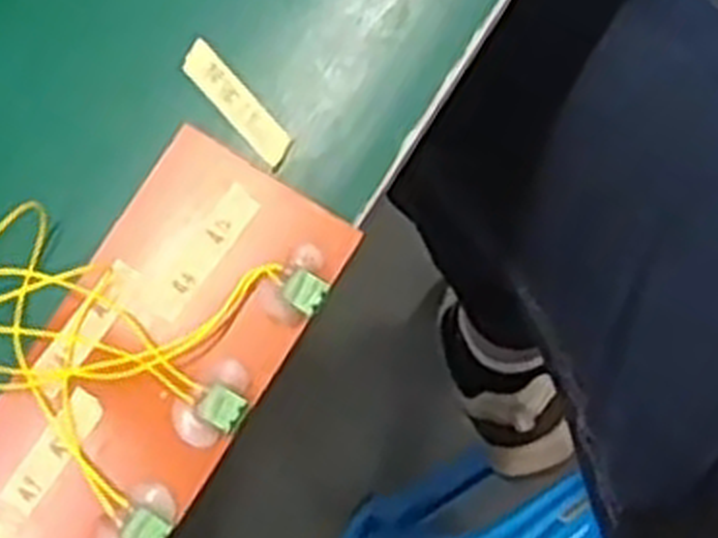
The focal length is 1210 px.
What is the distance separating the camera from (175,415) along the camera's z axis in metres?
0.391

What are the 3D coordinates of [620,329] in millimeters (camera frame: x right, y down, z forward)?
(122, 28, 573)

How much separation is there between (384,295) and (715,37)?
58.8cm

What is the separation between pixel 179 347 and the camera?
395mm

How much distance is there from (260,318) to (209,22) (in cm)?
11.2

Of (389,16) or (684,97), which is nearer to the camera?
(389,16)

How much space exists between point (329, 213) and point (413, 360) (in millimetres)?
748

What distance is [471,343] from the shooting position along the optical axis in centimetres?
90.1

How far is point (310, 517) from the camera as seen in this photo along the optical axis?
1.092m

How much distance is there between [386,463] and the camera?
1.128 m

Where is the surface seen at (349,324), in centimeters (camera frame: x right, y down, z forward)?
(-1.0, 5.1, 113.2)

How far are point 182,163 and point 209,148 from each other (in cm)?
1.1

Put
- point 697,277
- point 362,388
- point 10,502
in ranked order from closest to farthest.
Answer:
point 10,502, point 697,277, point 362,388

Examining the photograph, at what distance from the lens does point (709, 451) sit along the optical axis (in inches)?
22.14

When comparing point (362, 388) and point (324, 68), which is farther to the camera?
point (362, 388)

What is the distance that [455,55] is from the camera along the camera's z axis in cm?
42.9

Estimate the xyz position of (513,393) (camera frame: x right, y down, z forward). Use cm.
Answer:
(11.5, 9.3, 91.4)

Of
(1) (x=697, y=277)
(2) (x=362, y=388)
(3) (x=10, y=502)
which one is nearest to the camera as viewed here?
(3) (x=10, y=502)

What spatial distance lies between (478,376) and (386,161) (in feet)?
1.726

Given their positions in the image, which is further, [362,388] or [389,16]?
[362,388]

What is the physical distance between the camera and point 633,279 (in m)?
0.559

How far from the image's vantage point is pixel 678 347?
55.9 cm

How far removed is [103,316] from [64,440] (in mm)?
42
